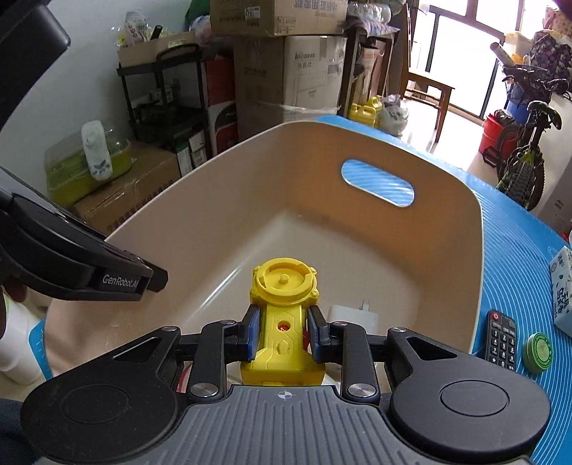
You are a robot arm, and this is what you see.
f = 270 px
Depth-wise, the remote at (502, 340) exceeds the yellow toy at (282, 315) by 7.5cm.
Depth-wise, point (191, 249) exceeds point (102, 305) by 6.9cm.
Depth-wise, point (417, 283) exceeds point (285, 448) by 21.5cm.
